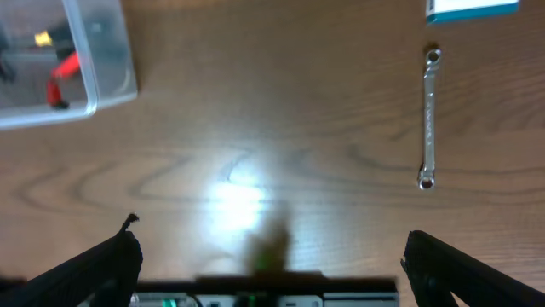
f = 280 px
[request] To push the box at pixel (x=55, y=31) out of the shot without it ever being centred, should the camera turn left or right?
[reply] Right.
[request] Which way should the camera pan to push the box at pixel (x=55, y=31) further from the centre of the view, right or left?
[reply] Right.
